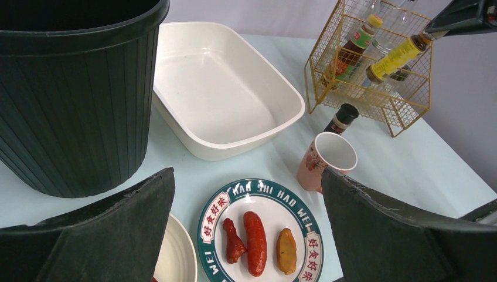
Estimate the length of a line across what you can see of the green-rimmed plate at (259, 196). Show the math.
Actual span ≈ 19.8 cm
Opposite edges: (198, 230), (319, 230)
Span in the image = 319 − 198 = 121 px
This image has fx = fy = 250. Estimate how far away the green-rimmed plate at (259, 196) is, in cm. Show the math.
Depth = focal length × actual span / span in the image = 250 × 19.8 / 121 = 40.9 cm
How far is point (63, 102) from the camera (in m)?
0.220
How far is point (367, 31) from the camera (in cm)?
56.3
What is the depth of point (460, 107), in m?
0.749
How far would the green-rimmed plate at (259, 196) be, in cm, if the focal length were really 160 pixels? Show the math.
Depth = focal length × actual span / span in the image = 160 × 19.8 / 121 = 26.2 cm
